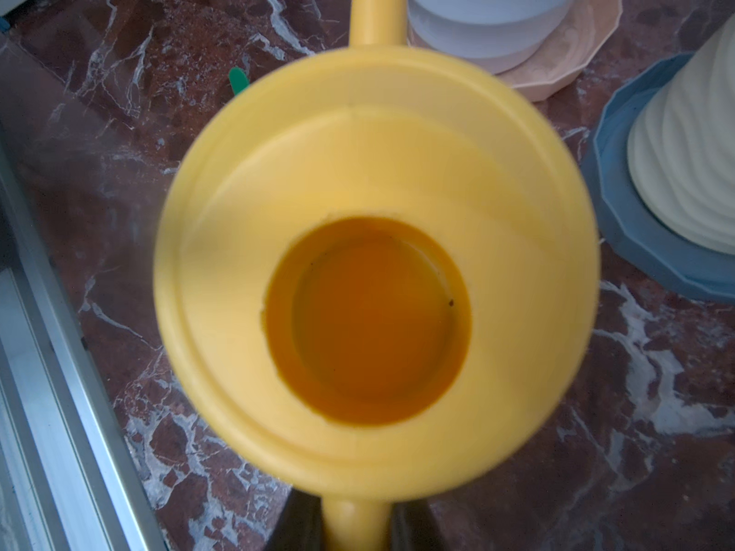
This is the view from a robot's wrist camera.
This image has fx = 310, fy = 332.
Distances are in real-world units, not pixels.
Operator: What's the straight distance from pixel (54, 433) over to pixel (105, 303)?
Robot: 7.6 cm
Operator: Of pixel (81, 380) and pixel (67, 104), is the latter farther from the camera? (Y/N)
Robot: Y
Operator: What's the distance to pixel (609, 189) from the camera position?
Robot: 18.1 cm
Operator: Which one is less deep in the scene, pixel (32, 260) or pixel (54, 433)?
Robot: pixel (54, 433)
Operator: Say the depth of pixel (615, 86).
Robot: 20.7 cm
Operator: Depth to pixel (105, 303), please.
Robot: 19.7 cm
